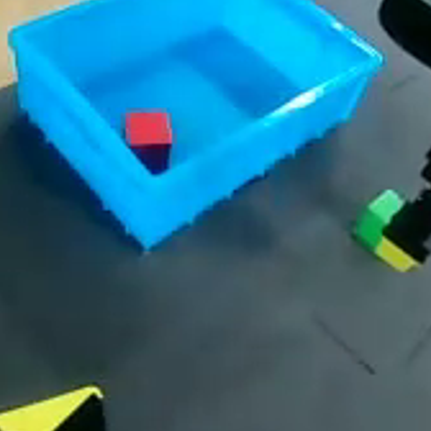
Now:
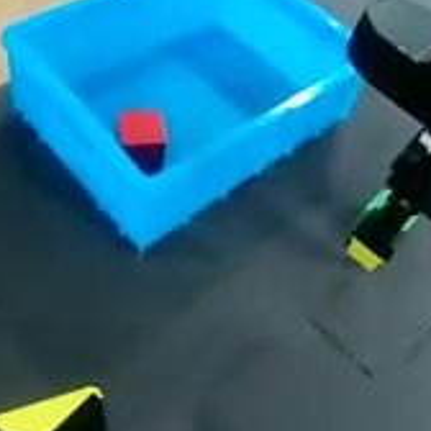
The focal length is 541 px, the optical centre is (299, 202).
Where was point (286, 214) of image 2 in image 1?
[288, 214]
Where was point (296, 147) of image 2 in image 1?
[298, 148]
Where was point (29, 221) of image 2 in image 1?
[35, 221]
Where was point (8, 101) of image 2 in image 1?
[15, 101]
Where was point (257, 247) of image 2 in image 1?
[261, 246]
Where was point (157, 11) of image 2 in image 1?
[162, 13]
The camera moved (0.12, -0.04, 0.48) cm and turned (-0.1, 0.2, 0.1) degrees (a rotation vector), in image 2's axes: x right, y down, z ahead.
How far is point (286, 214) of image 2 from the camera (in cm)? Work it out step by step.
Same point in image 1: (288, 214)
Lens distortion: small
Corrected for the turn = (288, 214) rotated by (0.1, -0.2, -0.1) degrees = (286, 213)
Disparity in y = 213 − 214 = -1 px, too small to triangulate
Estimated depth ≈ 37.1 cm
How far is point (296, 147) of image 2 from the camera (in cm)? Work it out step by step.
Same point in image 1: (298, 148)
Lens distortion: small
Corrected for the turn = (298, 148) rotated by (0.1, -0.2, -0.1) degrees = (296, 147)
Disparity in x = 296 − 296 = 0 px, too small to triangulate
Estimated depth ≈ 41.1 cm
